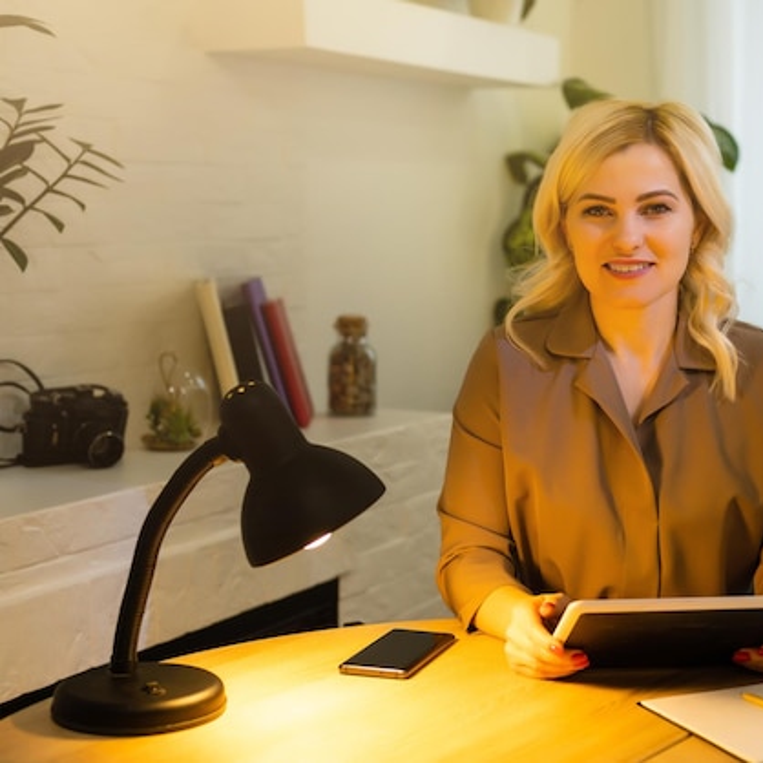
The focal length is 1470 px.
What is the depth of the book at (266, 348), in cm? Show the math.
Edges: (249, 278), (287, 398)
Actual size parallel to the image plane: about 25.3 cm
Size in pixels = sqrt((287 - 249)^2 + (398 - 278)^2) = 126 px
Distance from the camera = focal length * actual size / size in pixels = 1470 * 25.3 / 126 = 295.2 cm
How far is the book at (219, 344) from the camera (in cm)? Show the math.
Edges: (203, 279), (230, 389)
Actual size parallel to the image plane: about 22.2 cm
Size in pixels = sqrt((230 - 203)^2 + (389 - 279)^2) = 113 px
Distance from the camera = focal length * actual size / size in pixels = 1470 * 22.2 / 113 = 288.8 cm
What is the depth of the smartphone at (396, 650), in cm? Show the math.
Edges: (338, 668), (455, 636)
Actual size parallel to the image plane: about 14.3 cm
Size in pixels = sqrt((455 - 338)^2 + (668 - 636)^2) = 121 px
Distance from the camera = focal length * actual size / size in pixels = 1470 * 14.3 / 121 = 173.7 cm
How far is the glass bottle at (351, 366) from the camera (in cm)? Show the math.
Edges: (351, 315), (351, 417)
Actual size parallel to the image plane: about 21.7 cm
Size in pixels = 417 - 315 = 102 px
Distance from the camera = focal length * actual size / size in pixels = 1470 * 21.7 / 102 = 312.7 cm
